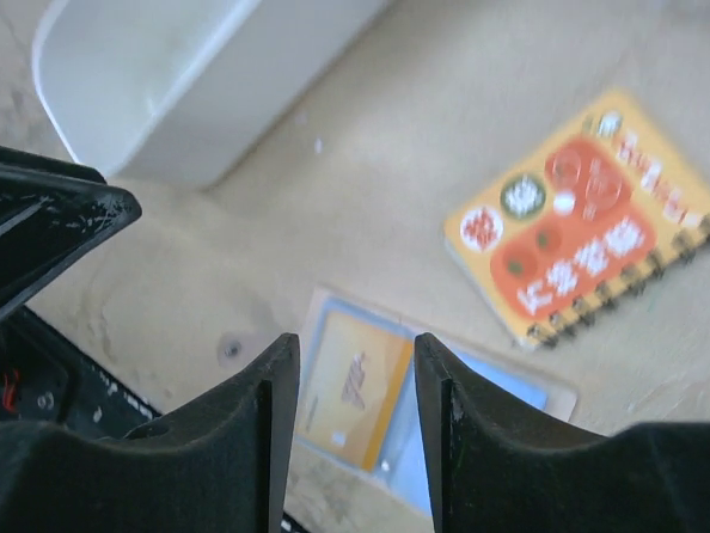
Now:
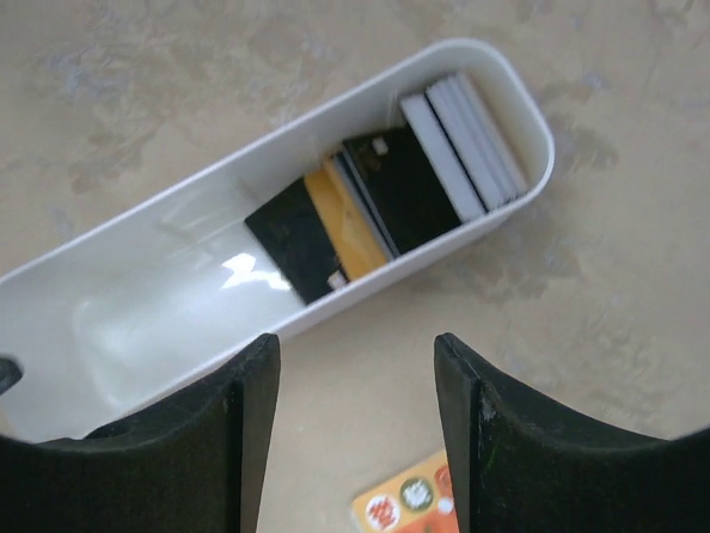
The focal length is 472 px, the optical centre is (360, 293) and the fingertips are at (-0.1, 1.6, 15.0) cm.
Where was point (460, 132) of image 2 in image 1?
out of view
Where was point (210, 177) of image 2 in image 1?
out of view
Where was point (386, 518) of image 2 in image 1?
[487, 234]
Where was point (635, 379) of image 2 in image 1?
out of view
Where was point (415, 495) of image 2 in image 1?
[521, 198]
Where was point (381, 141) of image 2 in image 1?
out of view
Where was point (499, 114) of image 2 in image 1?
out of view
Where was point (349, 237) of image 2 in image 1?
out of view
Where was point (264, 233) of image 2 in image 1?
out of view
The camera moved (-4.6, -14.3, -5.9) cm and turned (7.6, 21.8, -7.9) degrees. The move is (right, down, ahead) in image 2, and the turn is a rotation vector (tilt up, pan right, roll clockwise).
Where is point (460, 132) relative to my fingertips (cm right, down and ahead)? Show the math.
In image 1: out of view, so can't triangulate
Depth ~ 27.9 cm
Right of the camera = (x - centre x) * depth / focal length = (460 - 360) * 27.9 / 472 = 5.9 cm
Down from the camera = (y - centre y) * depth / focal length = (132 - 293) * 27.9 / 472 = -9.5 cm
From the fingertips = (right, down, depth) - fingertips = (5.9, -9.5, 27.9) - (-0.1, 1.6, 15.0) = (6.0, -11.1, 12.9) cm
Between the fingers? no
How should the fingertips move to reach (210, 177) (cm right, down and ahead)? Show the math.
In image 1: out of view, so can't triangulate
Depth ~ 26.7 cm
Right of the camera = (x - centre x) * depth / focal length = (210 - 360) * 26.7 / 472 = -8.5 cm
Down from the camera = (y - centre y) * depth / focal length = (177 - 293) * 26.7 / 472 = -6.6 cm
From the fingertips = (right, down, depth) - fingertips = (-8.5, -6.6, 26.7) - (-0.1, 1.6, 15.0) = (-8.4, -8.2, 11.7) cm
Between the fingers? no
